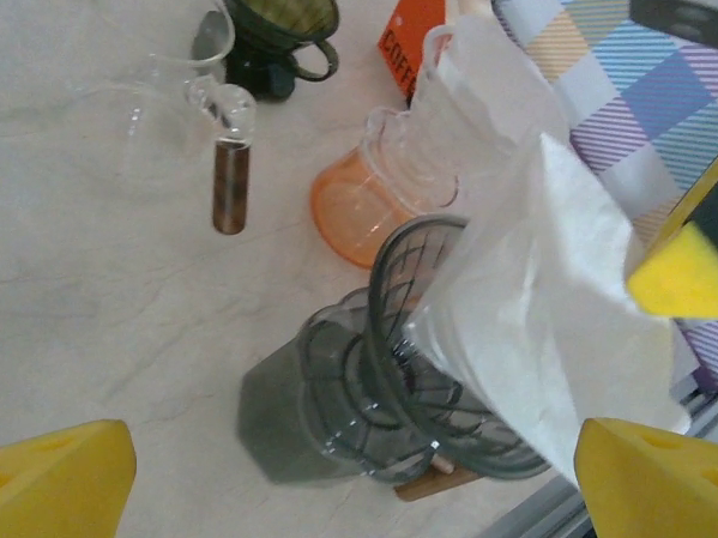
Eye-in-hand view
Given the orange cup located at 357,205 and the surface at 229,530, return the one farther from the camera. the orange cup located at 357,205
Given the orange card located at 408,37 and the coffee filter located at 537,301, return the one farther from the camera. the orange card
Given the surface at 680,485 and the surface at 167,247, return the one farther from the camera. the surface at 167,247
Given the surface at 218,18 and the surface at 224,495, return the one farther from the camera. the surface at 218,18
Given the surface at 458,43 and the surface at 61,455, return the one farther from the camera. the surface at 458,43
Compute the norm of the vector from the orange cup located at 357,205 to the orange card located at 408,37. ~25.8 cm
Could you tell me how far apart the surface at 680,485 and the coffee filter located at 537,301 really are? ~9.9 cm
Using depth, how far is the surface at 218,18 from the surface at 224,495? ~34.5 cm
